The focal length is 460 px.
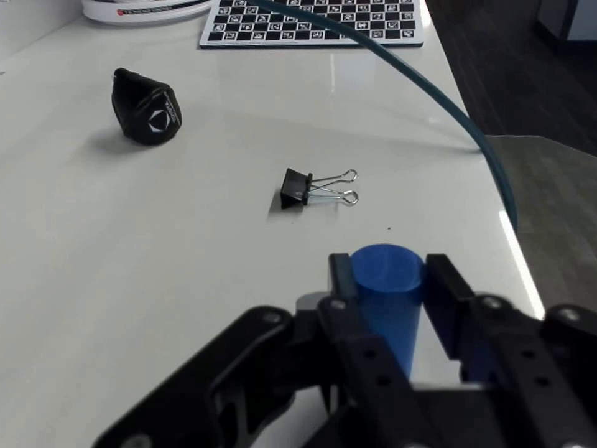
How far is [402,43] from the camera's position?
60.9 cm

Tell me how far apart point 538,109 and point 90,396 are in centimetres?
279.4

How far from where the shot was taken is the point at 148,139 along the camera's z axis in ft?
1.374

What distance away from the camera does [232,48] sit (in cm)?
64.8

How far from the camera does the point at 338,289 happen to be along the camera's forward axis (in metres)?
0.140

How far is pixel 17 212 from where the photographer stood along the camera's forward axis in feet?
1.166

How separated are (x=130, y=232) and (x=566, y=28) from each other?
3.670m

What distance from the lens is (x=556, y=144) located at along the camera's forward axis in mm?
2211

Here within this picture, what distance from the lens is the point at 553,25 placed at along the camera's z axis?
10.715ft

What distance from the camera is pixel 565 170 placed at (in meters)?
2.031

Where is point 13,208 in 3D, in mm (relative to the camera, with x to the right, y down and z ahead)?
(-222, -12, 361)

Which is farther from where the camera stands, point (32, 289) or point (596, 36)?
point (596, 36)

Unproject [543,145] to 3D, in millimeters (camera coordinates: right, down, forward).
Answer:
(1194, -381, 2209)

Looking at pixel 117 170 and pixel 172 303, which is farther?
pixel 117 170

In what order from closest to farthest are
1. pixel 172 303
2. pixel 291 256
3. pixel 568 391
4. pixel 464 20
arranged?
pixel 568 391 → pixel 172 303 → pixel 291 256 → pixel 464 20

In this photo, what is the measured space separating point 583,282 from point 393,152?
4.656 feet

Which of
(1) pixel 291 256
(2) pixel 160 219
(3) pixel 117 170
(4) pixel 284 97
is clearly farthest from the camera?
(4) pixel 284 97

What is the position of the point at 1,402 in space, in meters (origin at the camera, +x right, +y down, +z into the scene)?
(-0.145, 0.087, 0.225)

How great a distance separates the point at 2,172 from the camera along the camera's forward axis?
1.333 feet

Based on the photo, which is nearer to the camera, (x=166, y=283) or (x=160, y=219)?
(x=166, y=283)

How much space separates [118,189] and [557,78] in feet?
10.343

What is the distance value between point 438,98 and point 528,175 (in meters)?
1.867

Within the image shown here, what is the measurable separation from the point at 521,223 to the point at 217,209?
1.690 meters
